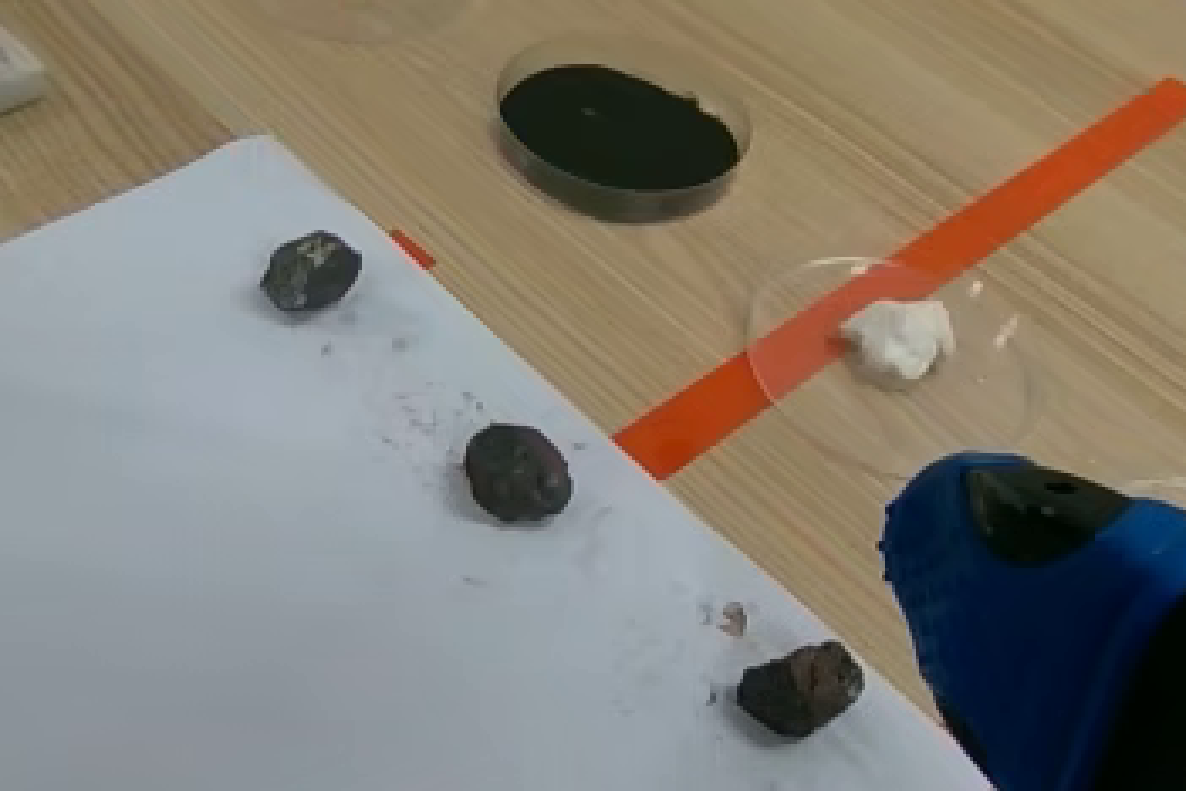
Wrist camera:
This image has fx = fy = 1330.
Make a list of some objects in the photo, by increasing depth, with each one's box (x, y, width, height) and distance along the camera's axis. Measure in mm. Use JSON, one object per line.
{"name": "dark rock", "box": [737, 642, 128, 98], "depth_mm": 311}
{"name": "dark rock", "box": [463, 423, 111, 101], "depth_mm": 345}
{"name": "dark rock", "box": [260, 230, 102, 84], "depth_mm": 377}
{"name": "white clay lump", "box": [838, 301, 118, 88], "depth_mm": 399}
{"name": "petri dish", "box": [747, 257, 290, 226], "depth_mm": 407}
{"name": "black powder", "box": [500, 64, 240, 152], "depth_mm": 460}
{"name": "petri dish", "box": [497, 34, 256, 189], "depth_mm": 463}

